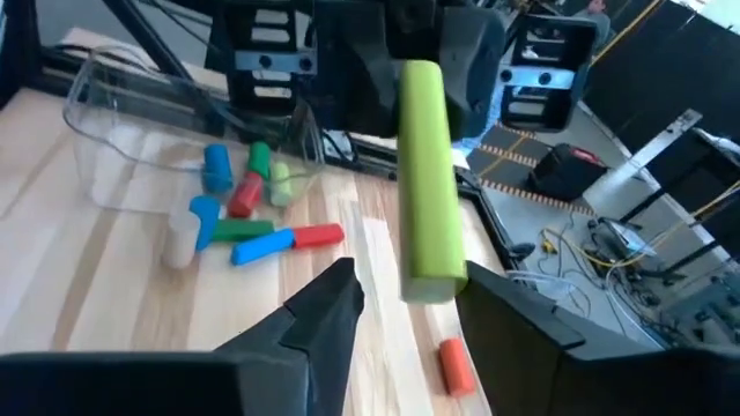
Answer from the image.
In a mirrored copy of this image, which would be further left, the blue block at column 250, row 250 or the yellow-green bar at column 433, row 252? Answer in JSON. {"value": "the yellow-green bar"}
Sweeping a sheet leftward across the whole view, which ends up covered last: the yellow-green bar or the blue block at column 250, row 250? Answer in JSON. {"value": "the blue block"}
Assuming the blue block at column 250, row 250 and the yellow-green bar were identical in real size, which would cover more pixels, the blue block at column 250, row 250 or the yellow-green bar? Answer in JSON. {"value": "the yellow-green bar"}
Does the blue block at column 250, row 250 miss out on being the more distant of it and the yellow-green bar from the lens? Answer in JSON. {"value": "no"}
